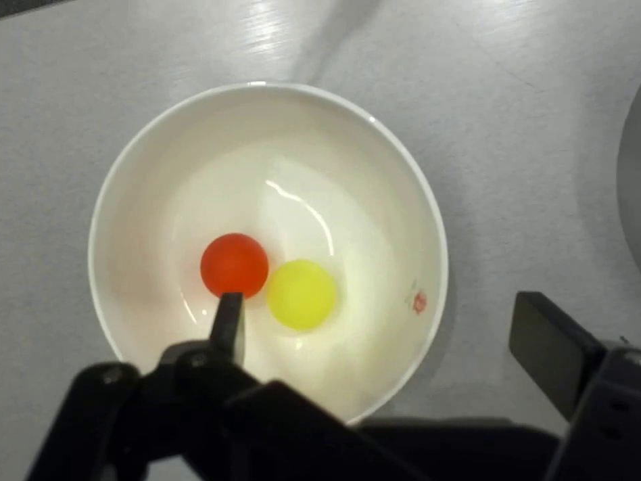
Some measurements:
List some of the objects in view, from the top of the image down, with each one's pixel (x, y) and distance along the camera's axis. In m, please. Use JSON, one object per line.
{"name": "white bowl", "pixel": [303, 172], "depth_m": 0.291}
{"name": "red ball", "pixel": [232, 262], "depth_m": 0.277}
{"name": "yellow ball", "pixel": [301, 294], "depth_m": 0.295}

